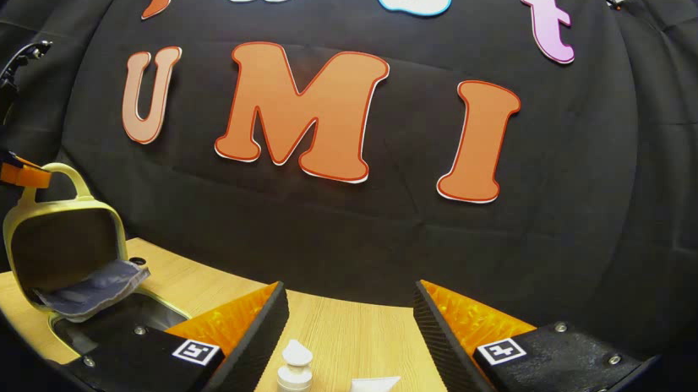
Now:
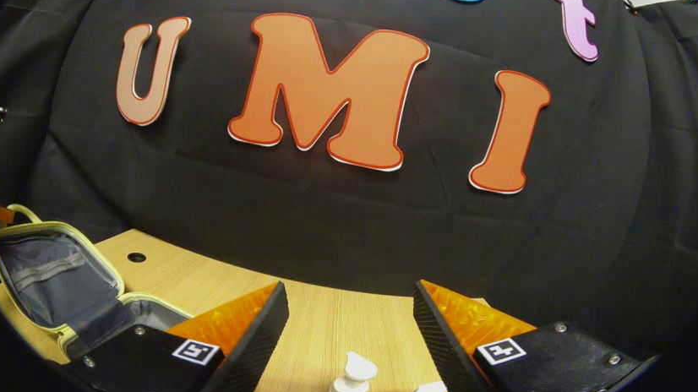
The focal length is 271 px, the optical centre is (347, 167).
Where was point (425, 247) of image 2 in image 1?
[399, 255]
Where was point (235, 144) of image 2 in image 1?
[221, 161]
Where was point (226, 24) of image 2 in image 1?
[211, 53]
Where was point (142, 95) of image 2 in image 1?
[143, 116]
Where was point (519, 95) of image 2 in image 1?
[484, 104]
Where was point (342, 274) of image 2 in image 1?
[322, 281]
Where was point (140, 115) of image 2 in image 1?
[142, 134]
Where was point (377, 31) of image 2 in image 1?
[340, 53]
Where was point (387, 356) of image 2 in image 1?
[360, 364]
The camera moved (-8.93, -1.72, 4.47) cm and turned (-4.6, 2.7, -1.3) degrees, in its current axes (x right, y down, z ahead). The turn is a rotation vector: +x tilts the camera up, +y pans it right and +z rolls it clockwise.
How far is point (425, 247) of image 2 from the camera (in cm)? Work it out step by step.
In image 1: (399, 255)
Lens distortion: too large to triangulate
Depth by eye ≈ 58.2 cm
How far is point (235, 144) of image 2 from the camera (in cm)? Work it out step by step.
In image 1: (221, 161)
Lens distortion: too large to triangulate
Depth by eye ≈ 52.5 cm
